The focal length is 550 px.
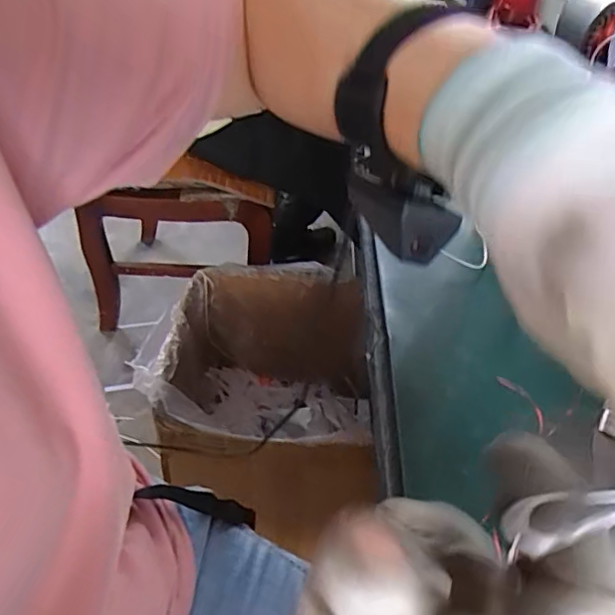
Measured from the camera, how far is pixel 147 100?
0.274 metres

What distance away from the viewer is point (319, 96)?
28.0 centimetres

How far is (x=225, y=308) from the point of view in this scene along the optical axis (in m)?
1.054

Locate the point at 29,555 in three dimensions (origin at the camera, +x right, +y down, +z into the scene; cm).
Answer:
(-12.5, 11.1, 24.8)

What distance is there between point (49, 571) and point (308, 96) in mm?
269

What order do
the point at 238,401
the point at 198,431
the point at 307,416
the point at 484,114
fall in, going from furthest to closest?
the point at 238,401 → the point at 307,416 → the point at 198,431 → the point at 484,114

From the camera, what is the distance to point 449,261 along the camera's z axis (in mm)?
548

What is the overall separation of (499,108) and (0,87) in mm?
201

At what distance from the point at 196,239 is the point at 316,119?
155.7 cm

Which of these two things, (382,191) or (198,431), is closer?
(382,191)

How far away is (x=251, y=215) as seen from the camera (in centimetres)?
120.7

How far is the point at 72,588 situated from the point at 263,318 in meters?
0.800

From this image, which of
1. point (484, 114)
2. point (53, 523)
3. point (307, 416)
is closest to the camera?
point (484, 114)

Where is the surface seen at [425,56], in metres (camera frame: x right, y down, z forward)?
(0.048, -0.103, 0.226)

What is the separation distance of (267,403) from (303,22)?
912 mm

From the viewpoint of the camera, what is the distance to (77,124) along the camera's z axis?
260 millimetres

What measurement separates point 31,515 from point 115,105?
0.631 feet

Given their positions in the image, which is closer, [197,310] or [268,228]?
[197,310]

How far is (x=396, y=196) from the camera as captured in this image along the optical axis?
0.262 meters

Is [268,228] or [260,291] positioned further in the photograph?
[268,228]

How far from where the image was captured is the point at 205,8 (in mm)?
273

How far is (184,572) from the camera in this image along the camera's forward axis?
1.501 feet

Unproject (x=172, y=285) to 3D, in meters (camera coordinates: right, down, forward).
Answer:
(-0.369, -0.061, 1.512)
